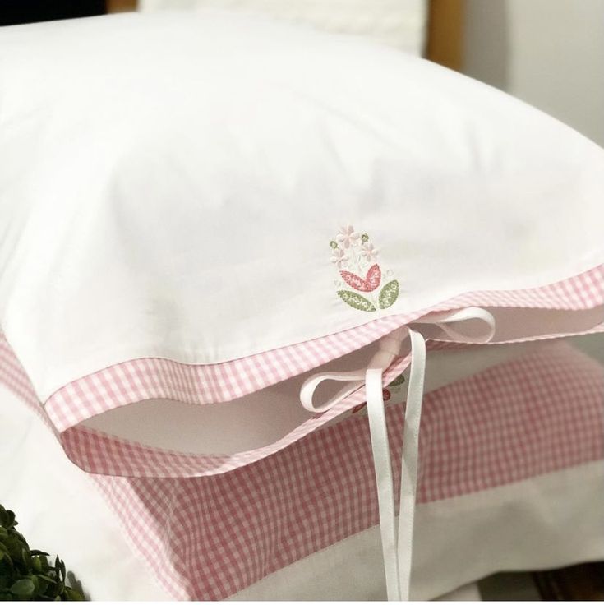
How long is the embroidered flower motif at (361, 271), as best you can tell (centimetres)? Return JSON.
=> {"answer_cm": 6.2}
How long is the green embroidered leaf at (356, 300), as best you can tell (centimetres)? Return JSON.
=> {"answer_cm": 2.8}
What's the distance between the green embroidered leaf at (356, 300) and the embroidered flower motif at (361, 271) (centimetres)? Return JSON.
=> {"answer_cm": 2.2}
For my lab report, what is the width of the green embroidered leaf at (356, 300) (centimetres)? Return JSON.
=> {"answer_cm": 1.0}
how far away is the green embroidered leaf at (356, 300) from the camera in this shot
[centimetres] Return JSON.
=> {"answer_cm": 80.6}
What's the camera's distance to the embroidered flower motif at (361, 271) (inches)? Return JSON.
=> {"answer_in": 32.1}
